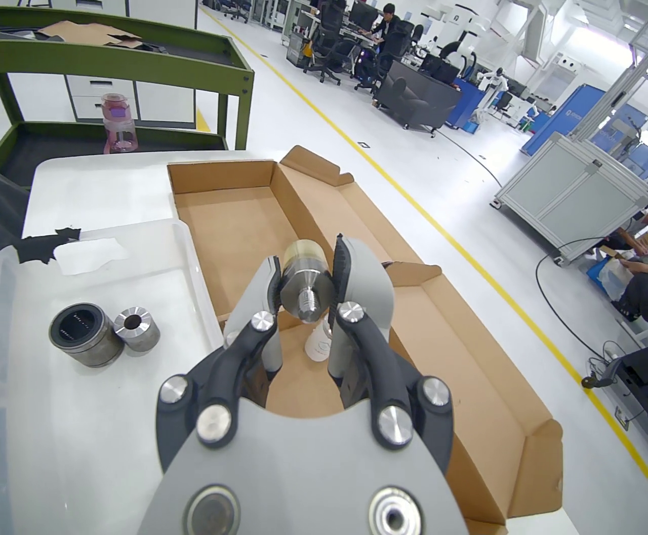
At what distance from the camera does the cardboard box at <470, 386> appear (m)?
0.370
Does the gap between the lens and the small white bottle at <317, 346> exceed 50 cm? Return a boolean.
false
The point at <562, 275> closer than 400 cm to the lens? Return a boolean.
true
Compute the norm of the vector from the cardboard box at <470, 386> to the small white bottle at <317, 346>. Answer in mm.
262
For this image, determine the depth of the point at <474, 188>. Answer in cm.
273.8
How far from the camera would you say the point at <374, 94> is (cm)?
377.7
